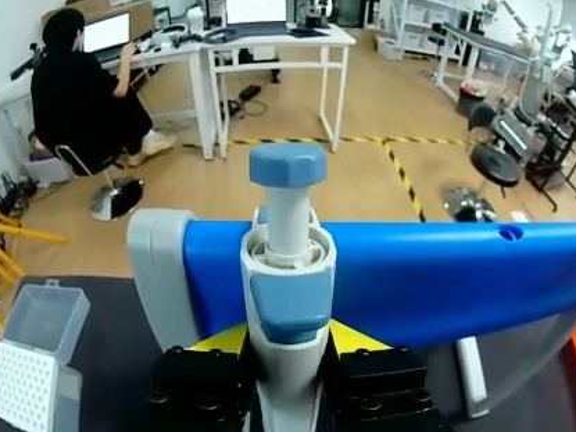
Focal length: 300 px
Operator: If you stretched a string from the pipette stand at (451,275) straight to the surface at (462,122), how long would it be? Answer in a sentence.
Robot: The actual distance between the pipette stand at (451,275) and the surface at (462,122) is close to 2827 millimetres.
Operator: How far back from the lens is the pipette stand at (451,275)? Answer in a sentence.
Robot: Measured from the camera, the pipette stand at (451,275) is 103 millimetres away.
Operator: What's the camera depth reading for the surface at (360,78)? Answer in a sentence.
Robot: The picture puts the surface at (360,78) at a depth of 2805 millimetres.
Operator: For the surface at (264,367) and the surface at (132,157), which is farther from the camera? Answer in a sentence.
Robot: From the camera's viewpoint, the farther of the surface at (264,367) and the surface at (132,157) is the surface at (132,157).
Operator: How much greater is the camera distance to the surface at (462,122) than to the surface at (479,289)? Answer in a sentence.
Robot: Subtracting the depth of the surface at (479,289) from that of the surface at (462,122) gives 2185 millimetres.
